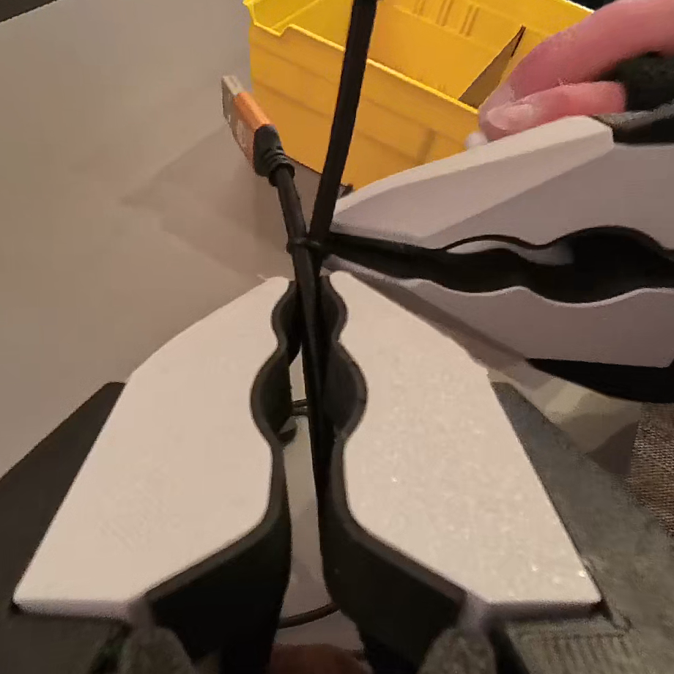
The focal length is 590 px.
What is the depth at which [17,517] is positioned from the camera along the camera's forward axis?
0.233 feet

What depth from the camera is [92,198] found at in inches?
15.02

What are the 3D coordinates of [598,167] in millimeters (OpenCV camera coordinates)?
(54, -35, 124)

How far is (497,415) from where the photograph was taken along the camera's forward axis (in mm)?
89

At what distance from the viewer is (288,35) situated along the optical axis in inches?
14.44

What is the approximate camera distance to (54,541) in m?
0.07

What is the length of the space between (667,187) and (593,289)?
3.0 centimetres

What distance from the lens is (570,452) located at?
8.3 cm

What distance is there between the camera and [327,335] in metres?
0.12

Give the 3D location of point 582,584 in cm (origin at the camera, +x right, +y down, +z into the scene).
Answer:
(2.7, 2.7, 6.6)

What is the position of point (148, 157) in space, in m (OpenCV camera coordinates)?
(-0.135, -0.129, 0.416)

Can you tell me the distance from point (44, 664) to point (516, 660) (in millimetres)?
46

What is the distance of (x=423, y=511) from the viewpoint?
73mm

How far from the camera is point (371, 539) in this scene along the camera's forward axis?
7.0cm
